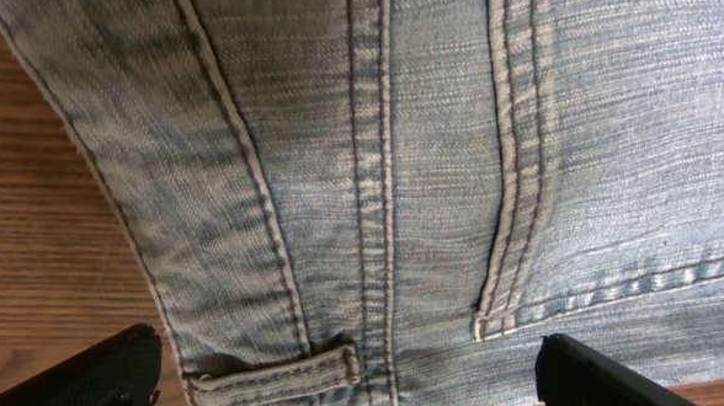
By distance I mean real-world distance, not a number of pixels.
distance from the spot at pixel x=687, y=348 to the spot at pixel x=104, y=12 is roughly 0.22 m
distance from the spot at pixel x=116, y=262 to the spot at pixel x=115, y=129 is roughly 0.04 m
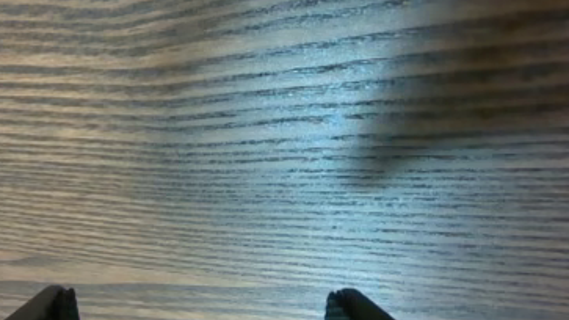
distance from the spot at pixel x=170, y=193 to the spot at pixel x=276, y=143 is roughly 0.03 m
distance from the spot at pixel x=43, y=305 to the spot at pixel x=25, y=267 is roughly 0.10 m
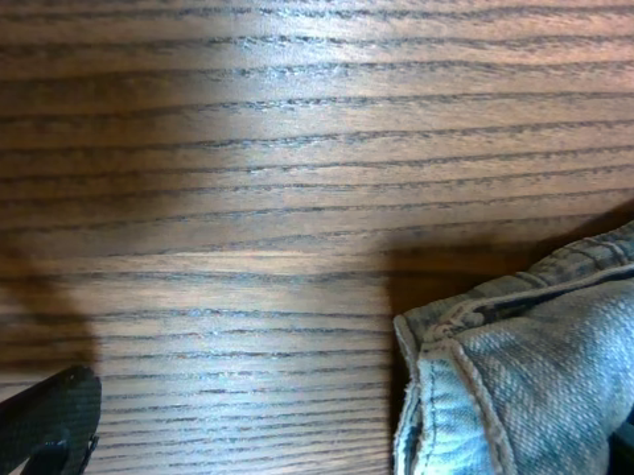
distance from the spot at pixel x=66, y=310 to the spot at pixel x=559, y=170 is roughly 0.13 m
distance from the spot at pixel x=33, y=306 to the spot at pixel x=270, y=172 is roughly 0.06 m
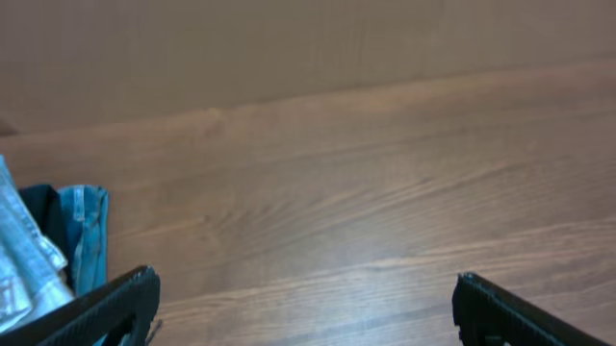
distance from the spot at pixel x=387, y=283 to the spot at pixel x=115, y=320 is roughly 0.39 m
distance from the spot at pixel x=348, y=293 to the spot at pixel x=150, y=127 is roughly 0.47 m
